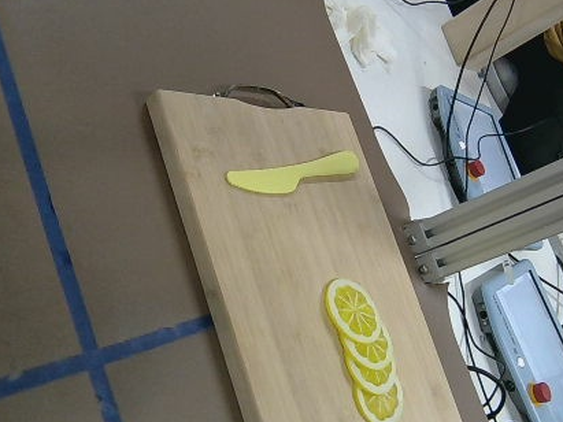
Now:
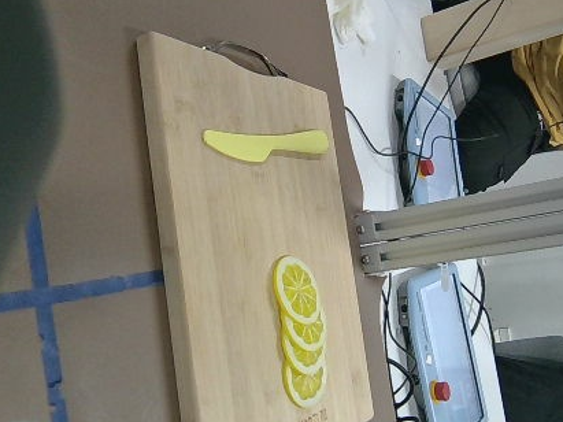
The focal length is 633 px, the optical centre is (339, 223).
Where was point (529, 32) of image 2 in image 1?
[553, 11]
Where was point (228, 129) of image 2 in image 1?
[251, 167]
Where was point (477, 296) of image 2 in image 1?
[562, 289]
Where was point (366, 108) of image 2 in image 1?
[401, 124]
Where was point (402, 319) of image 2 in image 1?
[483, 326]
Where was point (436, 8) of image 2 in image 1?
[455, 12]
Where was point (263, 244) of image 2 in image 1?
[309, 271]
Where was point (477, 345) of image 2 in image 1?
out of view
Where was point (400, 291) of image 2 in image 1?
[475, 297]
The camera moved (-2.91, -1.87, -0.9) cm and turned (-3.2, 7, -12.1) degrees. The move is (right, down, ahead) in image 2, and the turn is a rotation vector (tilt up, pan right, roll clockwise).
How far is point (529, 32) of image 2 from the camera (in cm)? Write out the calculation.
Same point in image 1: (553, 11)
Lens distortion: small
Without the rotation = (553, 11) rotated by (3.2, -7, 12.1) degrees = (515, 21)
Parallax in x = 515 - 529 = -14 px
Pixels from centre = 515 - 339 = 176 px
Depth = (focal length * move right - pixels from centre * move ahead) / parallax = (633 * (-2.91) - 176 * (-0.9)) / (-14) = (-1842.03 - (-158.4)) / (-14) = -1683.63 / (-14) = 120.3 cm
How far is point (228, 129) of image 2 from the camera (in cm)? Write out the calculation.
Same point in image 1: (251, 167)
Lens distortion: small
Without the rotation = (251, 167) rotated by (3.2, -7, 12.1) degrees = (188, 104)
Parallax in x = 188 - 228 = -40 px
Pixels from centre = 188 - 339 = -151 px
Depth = (focal length * move right - pixels from centre * move ahead) / parallax = (633 * (-2.91) - (-151) * (-0.9)) / (-40) = (-1842.03 - 135.9) / (-40) = -1977.93 / (-40) = 49.4 cm
